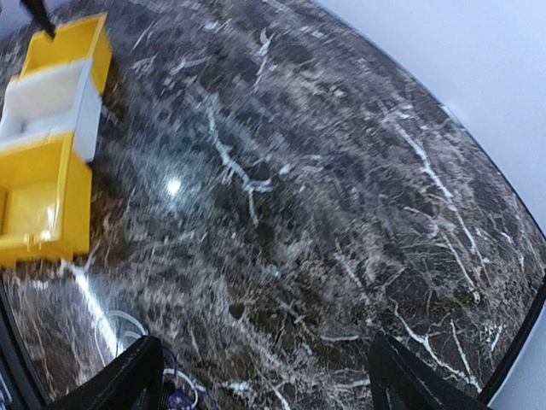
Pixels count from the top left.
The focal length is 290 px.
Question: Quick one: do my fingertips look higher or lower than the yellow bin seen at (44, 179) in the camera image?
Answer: Lower.

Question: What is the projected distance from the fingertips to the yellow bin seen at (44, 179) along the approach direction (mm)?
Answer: 218 millimeters.

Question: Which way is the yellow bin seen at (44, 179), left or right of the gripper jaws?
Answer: Left.

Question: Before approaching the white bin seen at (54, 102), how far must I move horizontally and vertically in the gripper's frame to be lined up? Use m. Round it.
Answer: 0.30 meters to the left, 0.08 meters up.

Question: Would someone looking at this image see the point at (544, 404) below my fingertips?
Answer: Yes.

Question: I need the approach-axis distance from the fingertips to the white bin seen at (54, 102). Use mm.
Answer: 292 millimeters.

